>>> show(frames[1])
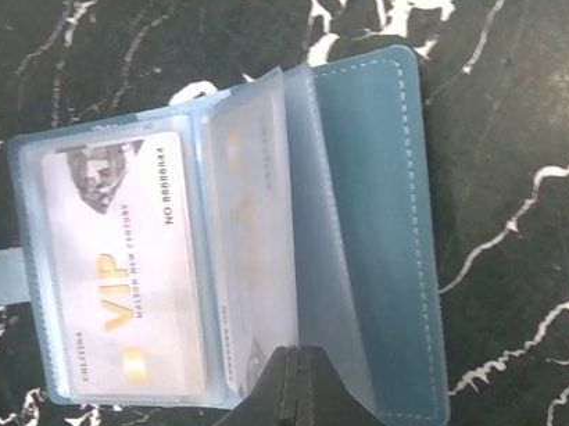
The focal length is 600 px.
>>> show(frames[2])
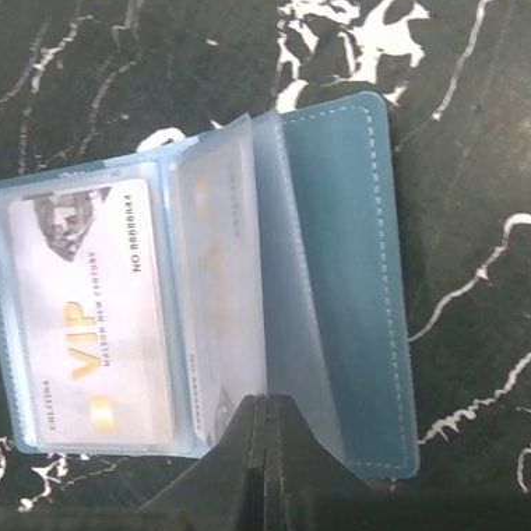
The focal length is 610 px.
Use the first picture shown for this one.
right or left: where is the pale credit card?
left
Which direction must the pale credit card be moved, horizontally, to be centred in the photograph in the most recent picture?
right
